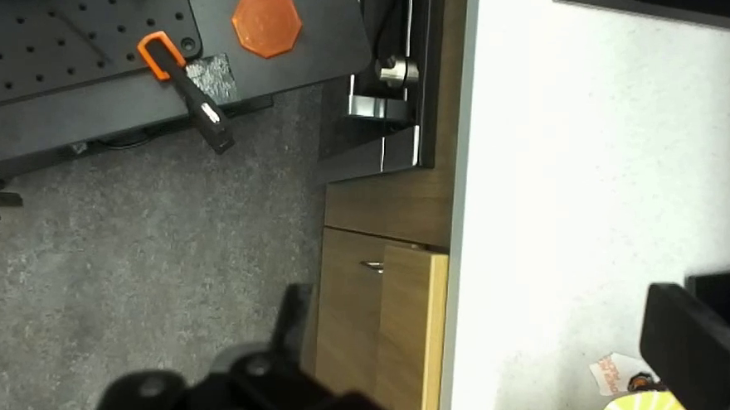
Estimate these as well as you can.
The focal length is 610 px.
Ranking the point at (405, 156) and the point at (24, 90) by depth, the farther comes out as the point at (405, 156).
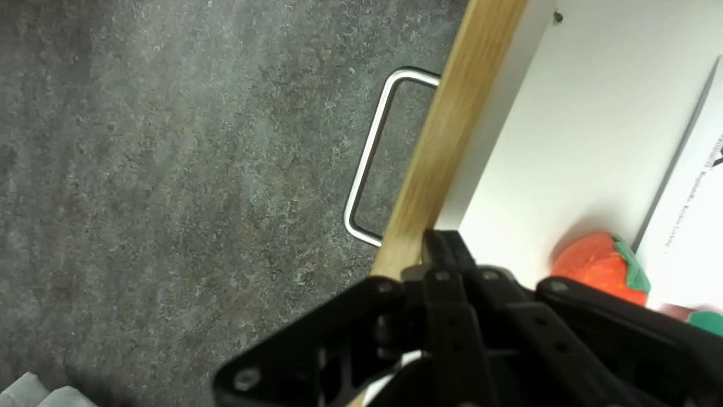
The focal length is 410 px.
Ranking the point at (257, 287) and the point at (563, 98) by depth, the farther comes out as the point at (257, 287).
